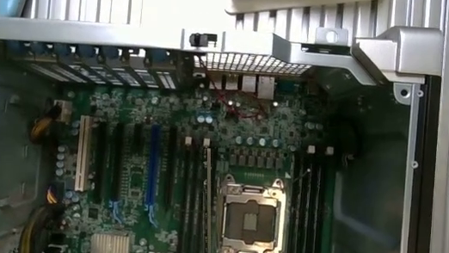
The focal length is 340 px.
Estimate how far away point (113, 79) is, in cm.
38.6
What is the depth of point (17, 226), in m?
0.339
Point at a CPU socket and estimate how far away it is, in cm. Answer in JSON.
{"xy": [252, 210], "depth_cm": 38.8}
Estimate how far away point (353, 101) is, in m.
0.342
